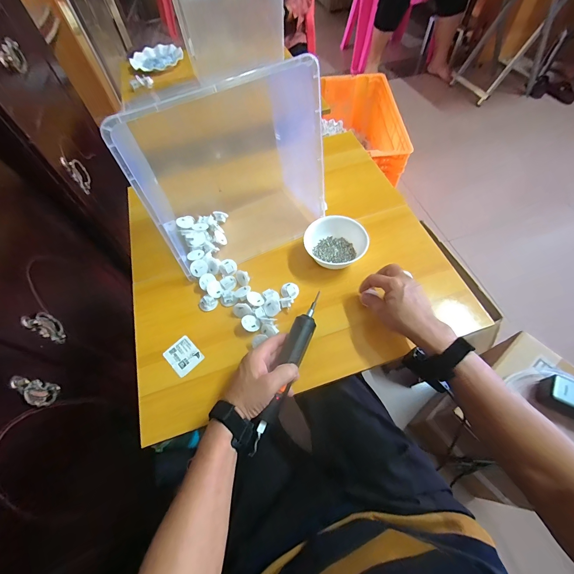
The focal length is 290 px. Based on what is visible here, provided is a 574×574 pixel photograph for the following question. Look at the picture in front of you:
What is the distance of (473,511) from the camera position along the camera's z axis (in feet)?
2.407

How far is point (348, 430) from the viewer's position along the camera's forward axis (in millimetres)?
480

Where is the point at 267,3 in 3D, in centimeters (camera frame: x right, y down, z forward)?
(-4.6, -66.2, 67.8)

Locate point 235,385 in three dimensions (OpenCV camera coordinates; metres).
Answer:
(-0.070, 0.135, 0.398)

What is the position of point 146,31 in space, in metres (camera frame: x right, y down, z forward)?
(-0.959, -1.742, 1.974)

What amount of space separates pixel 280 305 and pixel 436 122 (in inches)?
68.58

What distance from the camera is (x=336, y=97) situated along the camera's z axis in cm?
125.8

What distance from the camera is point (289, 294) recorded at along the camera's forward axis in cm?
53.4

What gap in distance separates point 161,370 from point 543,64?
2159 mm

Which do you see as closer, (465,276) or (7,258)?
(7,258)

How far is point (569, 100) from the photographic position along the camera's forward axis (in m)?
1.411

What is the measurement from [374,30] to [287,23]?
69.9cm

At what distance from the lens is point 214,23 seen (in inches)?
27.37

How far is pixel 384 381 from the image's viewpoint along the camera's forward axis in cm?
92.3

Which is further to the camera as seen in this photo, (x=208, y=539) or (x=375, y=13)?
(x=375, y=13)

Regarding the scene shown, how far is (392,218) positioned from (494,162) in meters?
1.612

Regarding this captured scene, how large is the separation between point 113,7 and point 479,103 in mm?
2046

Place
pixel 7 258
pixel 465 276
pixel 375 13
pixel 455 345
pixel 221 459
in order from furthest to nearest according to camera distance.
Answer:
pixel 375 13 > pixel 465 276 > pixel 7 258 > pixel 455 345 > pixel 221 459

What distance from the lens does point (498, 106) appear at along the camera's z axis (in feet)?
4.895

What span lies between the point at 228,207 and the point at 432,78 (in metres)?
1.675

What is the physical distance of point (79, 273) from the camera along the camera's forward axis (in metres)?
0.624

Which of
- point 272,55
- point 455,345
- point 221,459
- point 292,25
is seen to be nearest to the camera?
point 221,459

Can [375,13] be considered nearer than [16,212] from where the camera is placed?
No
